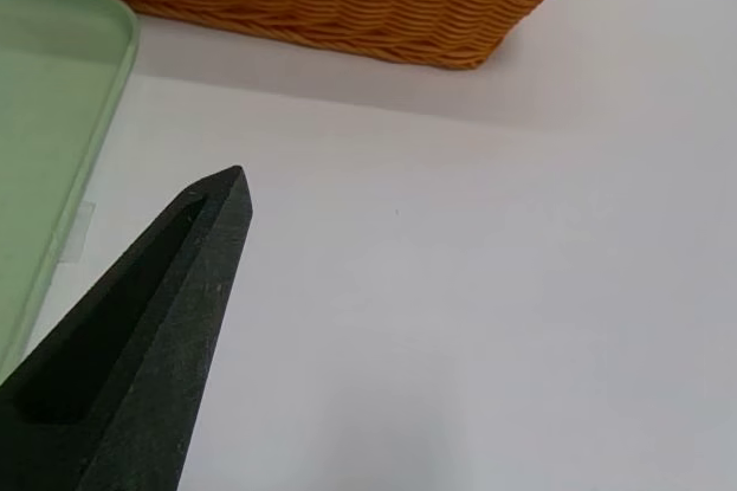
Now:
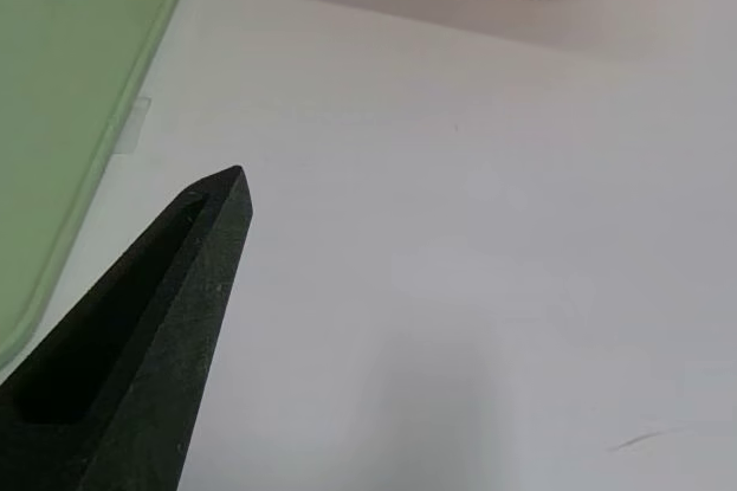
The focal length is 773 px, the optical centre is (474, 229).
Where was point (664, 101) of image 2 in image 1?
[597, 168]
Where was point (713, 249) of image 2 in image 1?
[650, 314]
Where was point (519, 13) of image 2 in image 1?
[455, 90]
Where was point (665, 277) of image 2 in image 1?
[604, 346]
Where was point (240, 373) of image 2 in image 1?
[193, 478]
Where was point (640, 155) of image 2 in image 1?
[576, 225]
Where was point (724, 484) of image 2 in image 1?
out of view
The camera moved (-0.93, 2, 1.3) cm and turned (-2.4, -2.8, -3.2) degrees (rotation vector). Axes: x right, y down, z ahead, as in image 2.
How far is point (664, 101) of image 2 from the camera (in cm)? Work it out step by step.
In image 1: (597, 168)
Lens distortion: small
Corrected for the turn = (597, 168) rotated by (2.4, 2.8, 3.2) degrees = (641, 143)
Parallax in y = 143 - 101 = 42 px
Pixels from centre = 143 - 229 = -86 px
Depth = (focal length * move down - pixels from centre * move ahead) / parallax = (773 * 2 - (-86) * 1.3) / 42 = (1546 - (-111.8)) / 42 = 1657.8 / 42 = 39.5 cm
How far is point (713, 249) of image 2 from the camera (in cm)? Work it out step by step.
In image 1: (650, 314)
Lens distortion: small
Corrected for the turn = (650, 314) rotated by (2.4, 2.8, 3.2) degrees = (685, 293)
Parallax in y = 293 - 249 = 44 px
Pixels from centre = 293 - 229 = 64 px
Depth = (focal length * move down - pixels from centre * move ahead) / parallax = (773 * 2 - 64 * 1.3) / 44 = (1546 - 83.2) / 44 = 1462.8 / 44 = 33.2 cm
